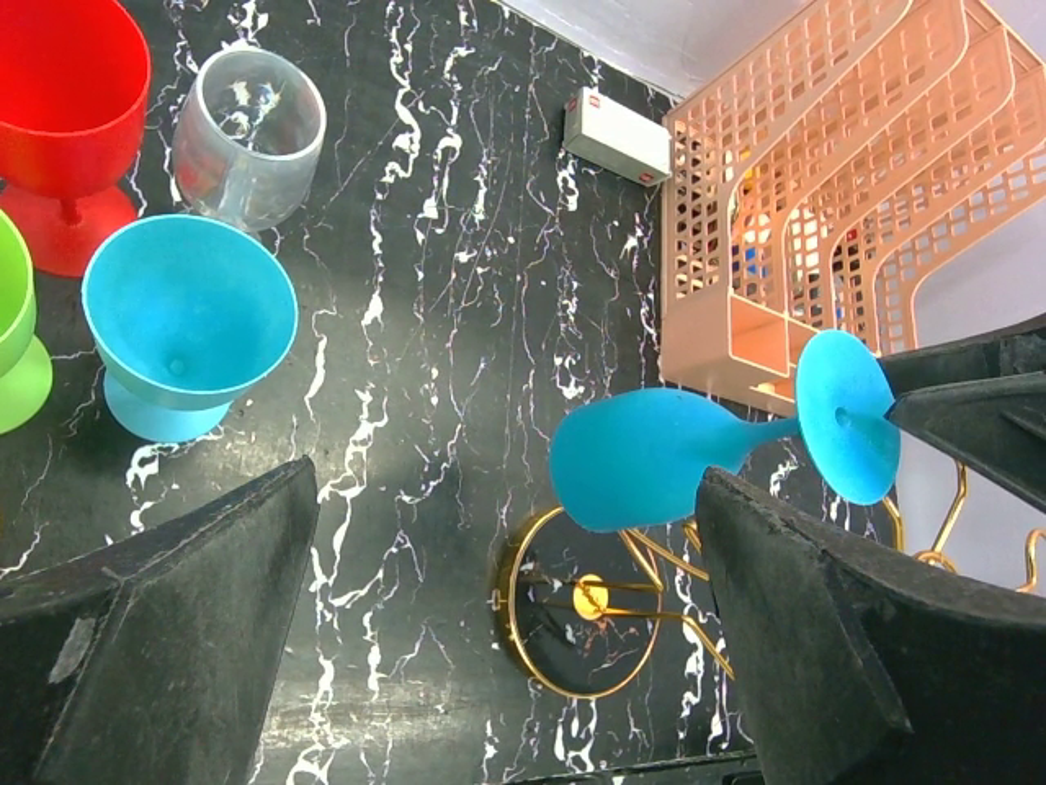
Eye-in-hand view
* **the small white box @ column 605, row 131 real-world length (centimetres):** 11.9
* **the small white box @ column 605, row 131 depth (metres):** 0.624
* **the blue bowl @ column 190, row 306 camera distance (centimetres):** 33.2
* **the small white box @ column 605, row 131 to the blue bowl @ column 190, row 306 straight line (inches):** 17.5
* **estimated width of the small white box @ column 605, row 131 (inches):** 2.5
